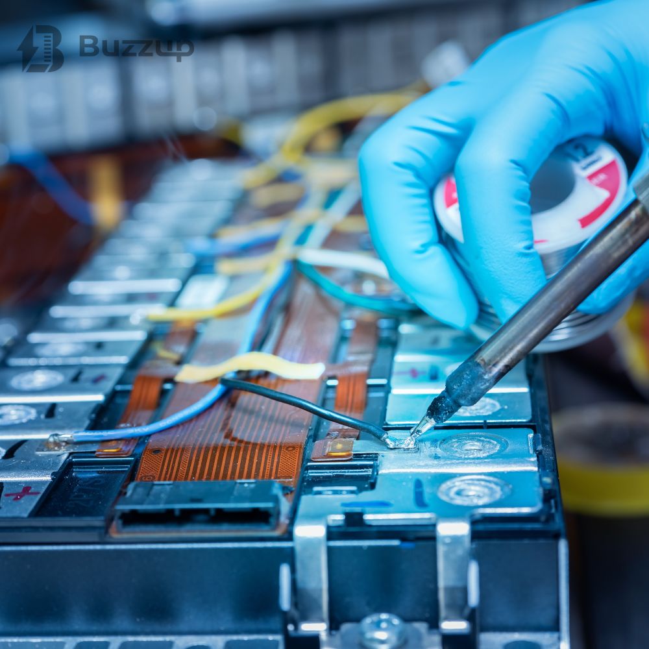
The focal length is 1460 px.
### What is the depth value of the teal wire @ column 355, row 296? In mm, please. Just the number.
450

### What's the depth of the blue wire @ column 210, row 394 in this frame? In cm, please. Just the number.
39.4

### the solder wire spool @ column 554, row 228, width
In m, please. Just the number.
0.060

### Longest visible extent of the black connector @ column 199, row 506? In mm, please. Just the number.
39

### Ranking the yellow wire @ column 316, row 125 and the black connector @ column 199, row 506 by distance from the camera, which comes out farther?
yellow wire

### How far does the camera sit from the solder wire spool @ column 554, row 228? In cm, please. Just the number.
39.1

